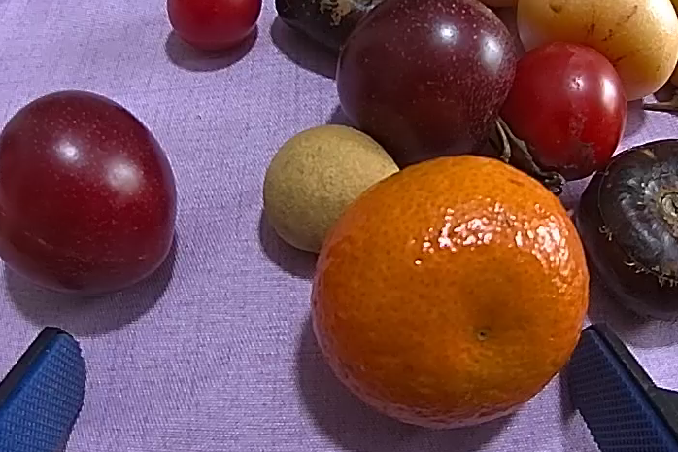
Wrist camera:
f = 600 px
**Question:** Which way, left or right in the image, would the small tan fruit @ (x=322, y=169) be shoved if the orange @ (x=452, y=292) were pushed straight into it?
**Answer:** Left

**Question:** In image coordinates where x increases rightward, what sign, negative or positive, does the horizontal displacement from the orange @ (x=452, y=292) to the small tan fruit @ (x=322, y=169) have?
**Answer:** Negative

